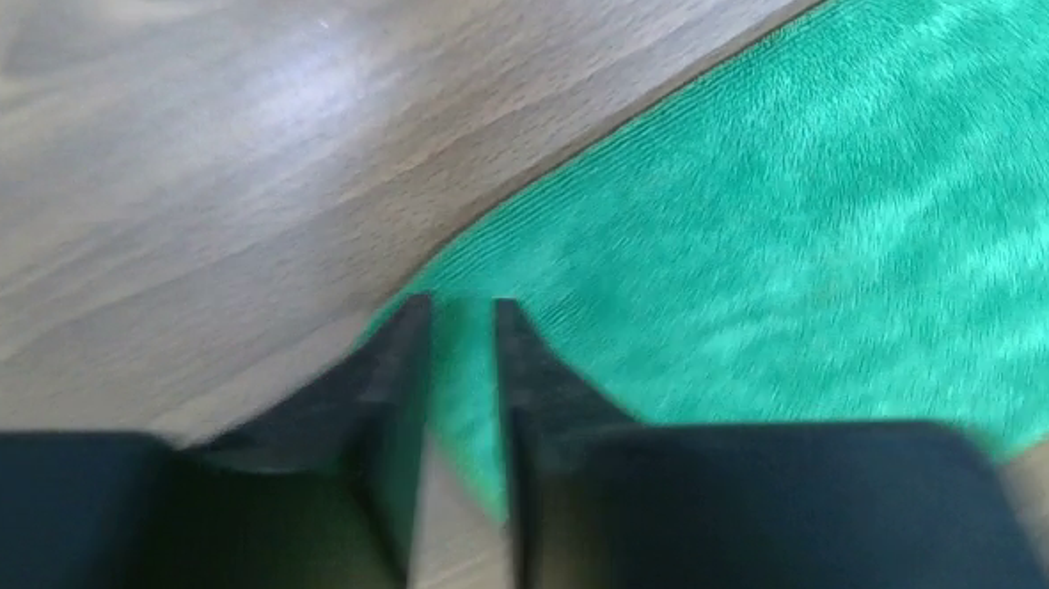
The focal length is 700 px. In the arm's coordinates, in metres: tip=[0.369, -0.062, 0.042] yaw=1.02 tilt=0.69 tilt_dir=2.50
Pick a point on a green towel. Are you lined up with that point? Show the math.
Green towel: at (813, 236)
Where the gripper would land if lowered vertically: (459, 278)
Error right in the image ≈ 0.093 m
Error up in the image ≈ 0.008 m
Image right, in the arm's axes = (cos(yaw), sin(yaw)) = (cos(1.02), sin(1.02)) = (0.523, 0.852)
Image up, in the arm's axes = (-sin(yaw), cos(yaw)) = (-0.852, 0.523)
Move = error right × image right + error up × image up = 0.093 × (0.523, 0.852) + 0.008 × (-0.852, 0.523) = (0.042, 0.083) m
Goal = tip + move = (0.369, -0.062) + (0.042, 0.083) = (0.411, 0.021) m
Length of the move = √(0.042² + 0.083²) = 0.093 m
Lined up (within 0.02 m)? 0.093 ≥ 0.02, so no
